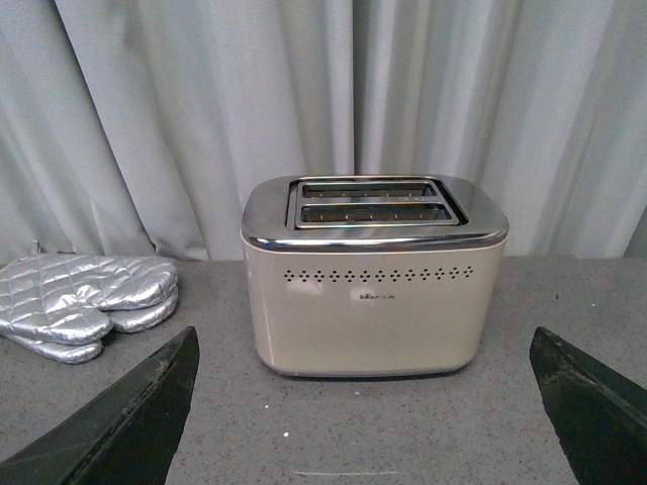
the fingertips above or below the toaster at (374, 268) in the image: below
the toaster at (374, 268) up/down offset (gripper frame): 12 cm down
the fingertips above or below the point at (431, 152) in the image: below
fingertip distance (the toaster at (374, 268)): 25 cm
